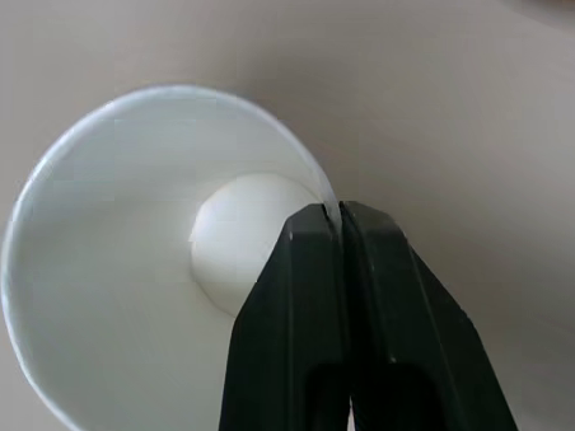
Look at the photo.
From the camera's viewpoint, the closer of the spot at pixel [83, 415] and the spot at pixel [405, 261] is the spot at pixel [405, 261].
From the camera's viewpoint, the closer of the spot at pixel [372, 232] and the spot at pixel [173, 216] is the spot at pixel [372, 232].
From the camera's viewpoint, the closer of the spot at pixel [209, 259] and the spot at pixel [43, 230] is the spot at pixel [43, 230].
The picture puts the spot at pixel [224, 200] at a depth of 160 millimetres.
